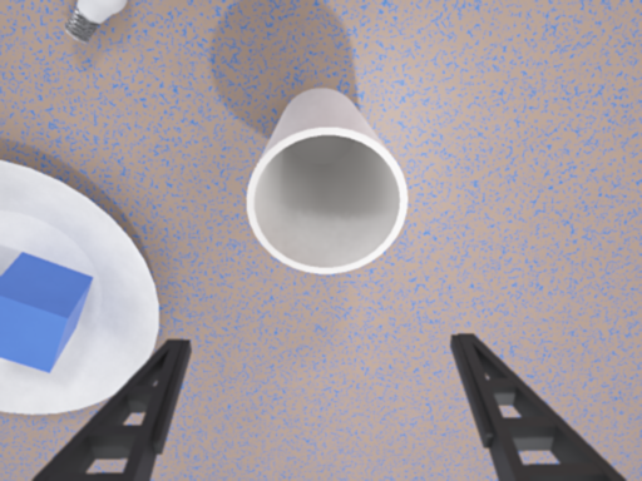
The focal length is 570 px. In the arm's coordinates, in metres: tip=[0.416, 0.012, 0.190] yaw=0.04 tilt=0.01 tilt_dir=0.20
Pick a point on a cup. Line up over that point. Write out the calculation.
Cup: pixel (325, 187)
Where the gripper would land: (311, 111)
Offset right in the image ≈ 0.007 m
Offset up in the image ≈ -0.035 m
Image right, in the arm's axes = (cos(yaw), sin(yaw)) = (cos(0.04), sin(0.04)) = (0.999, 0.040)
Image up, in the arm's axes = (-sin(yaw), cos(yaw)) = (-0.040, 0.999)
Move = offset right × image right + offset up × image up = 0.007 × (0.999, 0.040) + (-0.035) × (-0.040, 0.999) = (0.008, -0.035) m
Goal = tip + move = (0.416, 0.012) + (0.008, -0.035) = (0.424, -0.023) m
Length of the move = √(0.008² + (-0.035)²) = 0.036 m
Lined up before the move (within 0.02 m)? 0.036 ≥ 0.02, so no
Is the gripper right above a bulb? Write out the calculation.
Bulb: pixel (90, 16)
Where the gripper would land: (311, 111)
Offset right in the image ≈ -0.113 m
Offset up in the image ≈ 0.056 m
Image right, in the arm's axes = (cos(yaw), sin(yaw)) = (cos(0.04), sin(0.04)) = (0.999, 0.040)
Image up, in the arm's axes = (-sin(yaw), cos(yaw)) = (-0.040, 0.999)
Move = offset right × image right + offset up × image up = -0.113 × (0.999, 0.040) + 0.056 × (-0.040, 0.999) = (-0.115, 0.051) m
Goal = tip + move = (0.416, 0.012) + (-0.115, 0.051) = (0.301, 0.063) m
Length of the move = √((-0.115)² + 0.051²) = 0.126 m
Lined up (within 0.02 m)? 0.126 ≥ 0.02, so no
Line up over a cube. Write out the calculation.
Cube: pixel (39, 310)
Where the gripper would land: (311, 111)
Offset right in the image ≈ -0.165 m
Offset up in the image ≈ -0.103 m
Image right, in the arm's axes = (cos(yaw), sin(yaw)) = (cos(0.04), sin(0.04)) = (0.999, 0.040)
Image up, in the arm's axes = (-sin(yaw), cos(yaw)) = (-0.040, 0.999)
Move = offset right × image right + offset up × image up = -0.165 × (0.999, 0.040) + (-0.103) × (-0.040, 0.999) = (-0.161, -0.109) m
Goal = tip + move = (0.416, 0.012) + (-0.161, -0.109) = (0.255, -0.097) m
Length of the move = √((-0.161)² + (-0.109)²) = 0.194 m
Lined up before the move (within 0.02 m)? 0.194 ≥ 0.02, so no
